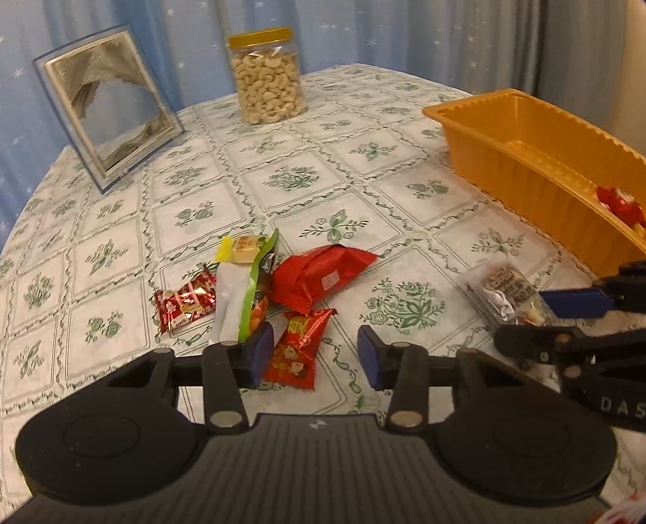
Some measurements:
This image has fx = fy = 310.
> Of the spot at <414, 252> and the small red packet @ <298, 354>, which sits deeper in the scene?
the spot at <414, 252>
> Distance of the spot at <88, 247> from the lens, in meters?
0.249 meters
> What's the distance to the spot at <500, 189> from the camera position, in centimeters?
23.1 centimeters
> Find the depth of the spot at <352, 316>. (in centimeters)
18.3 centimeters
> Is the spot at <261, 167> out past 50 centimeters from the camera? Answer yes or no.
no
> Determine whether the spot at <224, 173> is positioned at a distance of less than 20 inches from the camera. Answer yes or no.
yes
